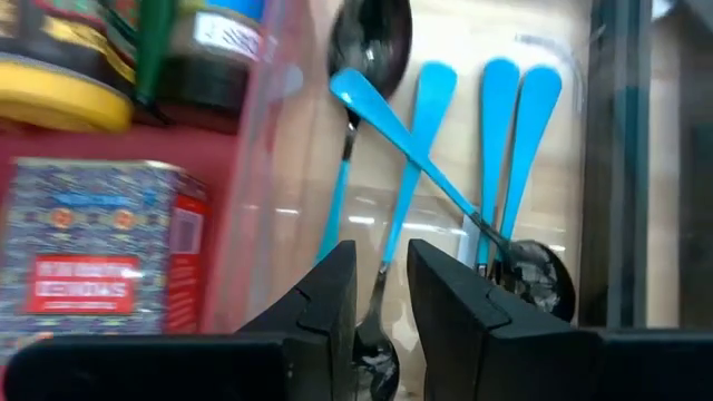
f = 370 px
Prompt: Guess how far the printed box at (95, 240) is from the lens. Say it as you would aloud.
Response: thirteen centimetres

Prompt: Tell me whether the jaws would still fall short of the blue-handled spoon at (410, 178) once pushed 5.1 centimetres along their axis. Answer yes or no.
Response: yes

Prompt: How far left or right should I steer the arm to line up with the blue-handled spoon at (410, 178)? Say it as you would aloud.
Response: right: two centimetres

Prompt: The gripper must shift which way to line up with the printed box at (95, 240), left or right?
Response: left

